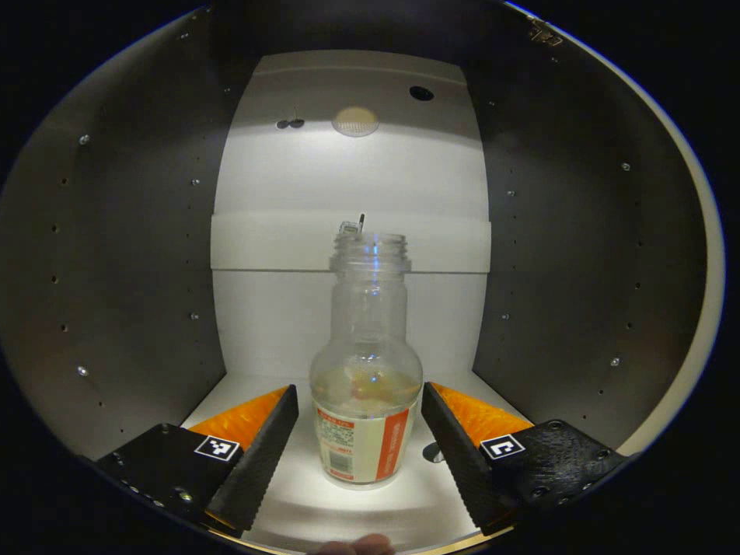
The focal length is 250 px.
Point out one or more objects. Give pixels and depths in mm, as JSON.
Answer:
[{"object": "bottle", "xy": [366, 387], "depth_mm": 103}]

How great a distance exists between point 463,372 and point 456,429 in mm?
247

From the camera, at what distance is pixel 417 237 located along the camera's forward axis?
272 mm

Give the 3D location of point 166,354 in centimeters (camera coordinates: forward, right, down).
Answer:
(15.4, -17.8, 7.6)

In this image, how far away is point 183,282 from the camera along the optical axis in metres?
0.192

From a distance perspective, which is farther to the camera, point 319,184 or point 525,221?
point 319,184

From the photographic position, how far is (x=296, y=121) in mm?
244

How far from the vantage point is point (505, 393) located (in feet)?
0.741

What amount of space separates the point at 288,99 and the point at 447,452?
422 mm

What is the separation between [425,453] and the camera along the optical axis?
0.157 m

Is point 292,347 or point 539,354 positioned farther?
point 292,347

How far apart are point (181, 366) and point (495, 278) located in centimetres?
35.9

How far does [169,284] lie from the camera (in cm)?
16.8

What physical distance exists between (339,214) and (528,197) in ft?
0.667

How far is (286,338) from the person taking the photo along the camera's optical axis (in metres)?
0.273

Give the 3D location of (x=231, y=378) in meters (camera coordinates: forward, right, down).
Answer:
(0.261, -0.179, 0.149)

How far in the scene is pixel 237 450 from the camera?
0.061 meters

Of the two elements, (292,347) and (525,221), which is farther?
(292,347)
